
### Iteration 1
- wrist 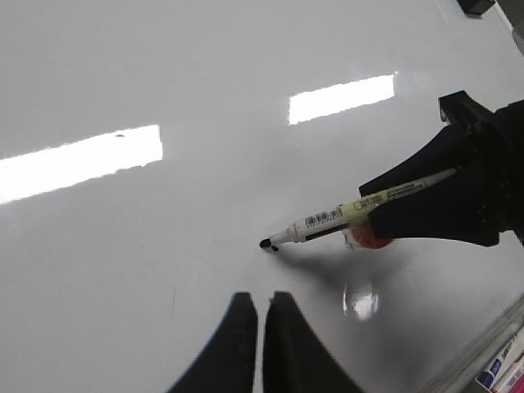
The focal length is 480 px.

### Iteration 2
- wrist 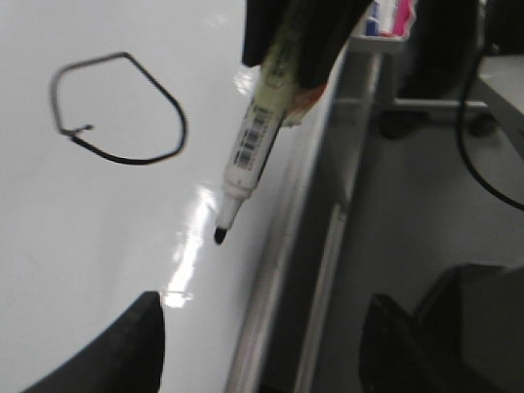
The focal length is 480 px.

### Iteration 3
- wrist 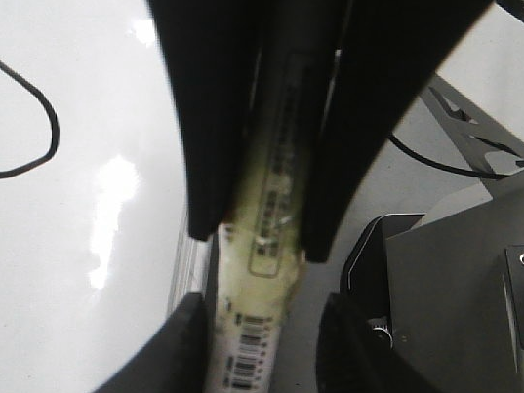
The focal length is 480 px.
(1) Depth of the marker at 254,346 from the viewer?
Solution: roughly 0.099 m
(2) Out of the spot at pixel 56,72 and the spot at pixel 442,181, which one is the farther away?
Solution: the spot at pixel 442,181
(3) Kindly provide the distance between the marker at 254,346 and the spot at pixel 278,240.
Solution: roughly 0.025 m
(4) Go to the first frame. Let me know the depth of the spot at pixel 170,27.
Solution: roughly 0.330 m
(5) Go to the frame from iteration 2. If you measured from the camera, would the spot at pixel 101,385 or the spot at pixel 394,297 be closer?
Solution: the spot at pixel 101,385
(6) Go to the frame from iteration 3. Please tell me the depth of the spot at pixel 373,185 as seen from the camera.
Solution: roughly 1.236 m
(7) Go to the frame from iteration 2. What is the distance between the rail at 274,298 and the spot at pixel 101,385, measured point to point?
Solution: roughly 0.223 m
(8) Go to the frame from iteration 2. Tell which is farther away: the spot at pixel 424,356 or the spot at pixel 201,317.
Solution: the spot at pixel 201,317
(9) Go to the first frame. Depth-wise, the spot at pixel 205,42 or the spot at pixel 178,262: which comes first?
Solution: the spot at pixel 178,262
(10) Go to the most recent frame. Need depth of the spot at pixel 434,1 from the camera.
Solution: roughly 0.065 m
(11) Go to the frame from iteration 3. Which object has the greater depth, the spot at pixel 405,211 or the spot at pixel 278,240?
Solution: the spot at pixel 405,211
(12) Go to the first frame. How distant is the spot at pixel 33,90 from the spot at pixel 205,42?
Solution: roughly 0.131 m
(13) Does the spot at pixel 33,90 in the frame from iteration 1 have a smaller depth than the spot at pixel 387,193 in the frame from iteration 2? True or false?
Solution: true
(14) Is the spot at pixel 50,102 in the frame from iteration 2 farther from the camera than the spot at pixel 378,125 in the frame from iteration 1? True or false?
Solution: false
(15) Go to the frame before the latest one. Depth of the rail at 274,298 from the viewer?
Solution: roughly 0.292 m
